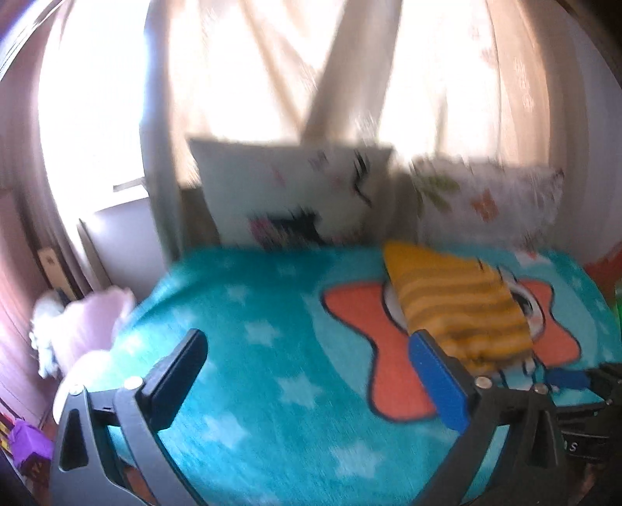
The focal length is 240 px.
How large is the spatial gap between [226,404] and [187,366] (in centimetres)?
23.8

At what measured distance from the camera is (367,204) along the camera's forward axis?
0.490 meters

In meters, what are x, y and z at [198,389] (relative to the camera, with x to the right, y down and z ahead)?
(-0.158, 0.185, 0.281)

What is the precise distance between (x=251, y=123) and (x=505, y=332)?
67.3 cm

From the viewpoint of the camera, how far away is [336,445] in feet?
0.701

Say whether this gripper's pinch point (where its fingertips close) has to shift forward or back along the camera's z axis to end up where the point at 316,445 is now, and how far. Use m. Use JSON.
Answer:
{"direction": "forward", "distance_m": 0.085}

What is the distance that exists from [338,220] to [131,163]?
91.4cm

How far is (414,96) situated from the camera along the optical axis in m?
0.403

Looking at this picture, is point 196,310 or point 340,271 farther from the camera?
point 340,271

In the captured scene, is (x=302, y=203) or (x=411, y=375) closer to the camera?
(x=411, y=375)

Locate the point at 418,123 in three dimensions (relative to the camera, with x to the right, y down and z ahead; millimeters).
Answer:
(248, -307, 434)

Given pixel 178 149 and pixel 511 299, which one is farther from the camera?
pixel 178 149

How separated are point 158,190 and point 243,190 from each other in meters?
0.279

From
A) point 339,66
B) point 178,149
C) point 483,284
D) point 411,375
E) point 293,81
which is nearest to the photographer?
point 411,375

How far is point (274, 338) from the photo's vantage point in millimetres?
365

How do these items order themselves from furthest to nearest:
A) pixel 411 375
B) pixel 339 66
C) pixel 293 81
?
pixel 293 81 > pixel 339 66 > pixel 411 375

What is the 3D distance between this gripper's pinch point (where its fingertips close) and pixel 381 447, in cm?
21.0

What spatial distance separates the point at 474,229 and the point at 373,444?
20.40 inches

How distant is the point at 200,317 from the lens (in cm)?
40.6

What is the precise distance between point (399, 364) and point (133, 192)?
0.924 metres

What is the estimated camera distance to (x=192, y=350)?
91 mm

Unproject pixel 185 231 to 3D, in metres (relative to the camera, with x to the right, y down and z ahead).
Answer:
(-0.334, -0.077, 0.585)

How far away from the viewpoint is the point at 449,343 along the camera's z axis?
26.3cm

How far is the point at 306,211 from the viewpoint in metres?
0.475

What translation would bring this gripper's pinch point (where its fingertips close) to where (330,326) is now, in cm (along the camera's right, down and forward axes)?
(3.6, 7.2, 24.8)

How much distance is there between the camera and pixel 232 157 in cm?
41.4

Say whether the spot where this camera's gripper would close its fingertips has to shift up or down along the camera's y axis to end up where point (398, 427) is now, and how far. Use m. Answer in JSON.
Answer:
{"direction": "down", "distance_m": 0.165}
